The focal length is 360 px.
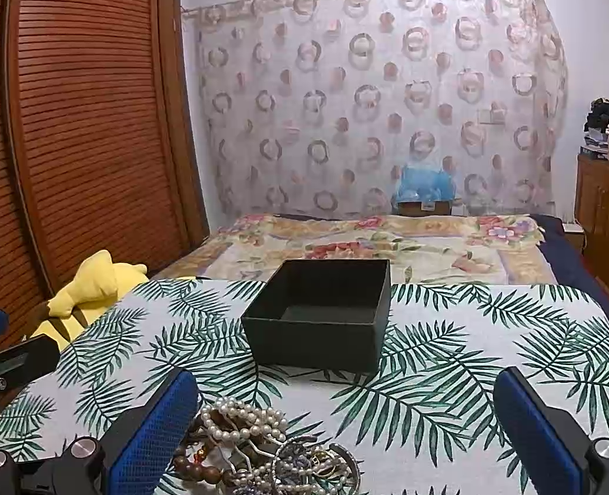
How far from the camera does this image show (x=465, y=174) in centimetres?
198.0

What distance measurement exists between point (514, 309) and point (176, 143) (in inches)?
57.11

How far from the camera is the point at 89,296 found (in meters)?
0.715

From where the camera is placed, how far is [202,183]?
2538mm

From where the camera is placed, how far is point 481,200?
198.4 centimetres

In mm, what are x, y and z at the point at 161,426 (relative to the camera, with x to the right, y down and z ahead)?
(-41, 49, 87)

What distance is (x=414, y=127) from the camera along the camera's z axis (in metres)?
1.998

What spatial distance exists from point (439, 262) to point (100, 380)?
3.398 ft

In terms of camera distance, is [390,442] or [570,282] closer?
[390,442]

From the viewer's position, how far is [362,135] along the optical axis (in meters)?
2.096

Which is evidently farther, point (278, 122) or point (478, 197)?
point (278, 122)

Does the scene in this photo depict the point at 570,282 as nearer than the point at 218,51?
Yes

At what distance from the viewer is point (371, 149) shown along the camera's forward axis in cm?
211.2

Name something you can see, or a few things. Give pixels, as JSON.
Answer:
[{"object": "silver bangle", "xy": [343, 480]}, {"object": "open black box", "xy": [319, 315]}]

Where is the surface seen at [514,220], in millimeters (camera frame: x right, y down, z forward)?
(869, -127, 1333)

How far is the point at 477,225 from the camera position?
1.362 m

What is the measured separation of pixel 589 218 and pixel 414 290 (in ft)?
6.188

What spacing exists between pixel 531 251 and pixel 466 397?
42.32 inches
